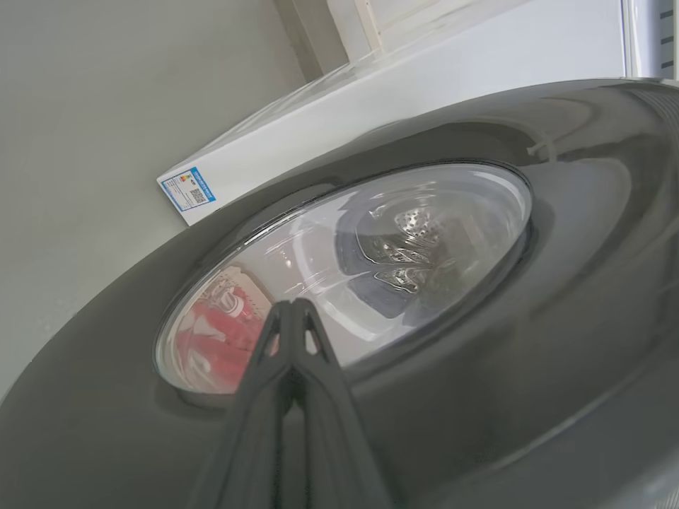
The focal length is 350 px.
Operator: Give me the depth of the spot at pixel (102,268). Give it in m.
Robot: 0.509 m from the camera.
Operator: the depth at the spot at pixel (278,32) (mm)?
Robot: I'd say 1002 mm.
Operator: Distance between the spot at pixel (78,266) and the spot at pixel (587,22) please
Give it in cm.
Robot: 66.9 cm
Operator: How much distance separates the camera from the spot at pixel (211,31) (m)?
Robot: 0.766 m or so.
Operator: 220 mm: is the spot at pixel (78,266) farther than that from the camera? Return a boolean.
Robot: True
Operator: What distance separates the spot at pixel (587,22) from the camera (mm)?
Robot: Looks like 306 mm.
